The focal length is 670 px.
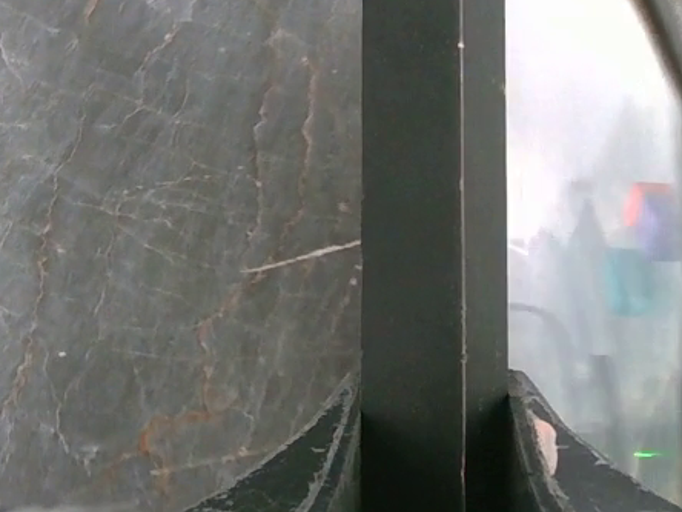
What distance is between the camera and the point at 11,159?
10.64 inches

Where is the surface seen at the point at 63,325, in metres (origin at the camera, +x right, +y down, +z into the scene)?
(-0.103, 0.027, 0.268)

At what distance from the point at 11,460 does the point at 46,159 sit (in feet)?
0.37

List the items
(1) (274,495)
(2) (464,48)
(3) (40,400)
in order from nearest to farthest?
(1) (274,495)
(2) (464,48)
(3) (40,400)

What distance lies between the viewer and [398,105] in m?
0.12

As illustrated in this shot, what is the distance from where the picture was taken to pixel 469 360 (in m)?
0.11

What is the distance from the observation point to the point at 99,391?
0.885 ft

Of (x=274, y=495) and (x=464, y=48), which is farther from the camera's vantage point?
(x=464, y=48)

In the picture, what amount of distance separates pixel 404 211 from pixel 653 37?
0.26 meters

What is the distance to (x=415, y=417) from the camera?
109 mm

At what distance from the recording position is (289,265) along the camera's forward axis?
30.2 centimetres

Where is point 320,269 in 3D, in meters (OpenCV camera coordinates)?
(-0.008, 0.007, 0.307)

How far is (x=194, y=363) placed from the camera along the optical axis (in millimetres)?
283

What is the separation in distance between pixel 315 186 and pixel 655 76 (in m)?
0.17

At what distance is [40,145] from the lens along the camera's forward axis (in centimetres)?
27.4

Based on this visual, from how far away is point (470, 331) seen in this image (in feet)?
0.36

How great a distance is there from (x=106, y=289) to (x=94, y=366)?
30mm

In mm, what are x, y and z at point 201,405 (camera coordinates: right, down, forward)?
(-56, 62, 282)

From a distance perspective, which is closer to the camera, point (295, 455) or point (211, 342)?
point (295, 455)

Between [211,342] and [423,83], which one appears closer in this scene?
[423,83]

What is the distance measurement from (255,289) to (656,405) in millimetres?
185

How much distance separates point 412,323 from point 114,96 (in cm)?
21.4

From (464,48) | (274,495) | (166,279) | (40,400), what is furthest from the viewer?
(166,279)
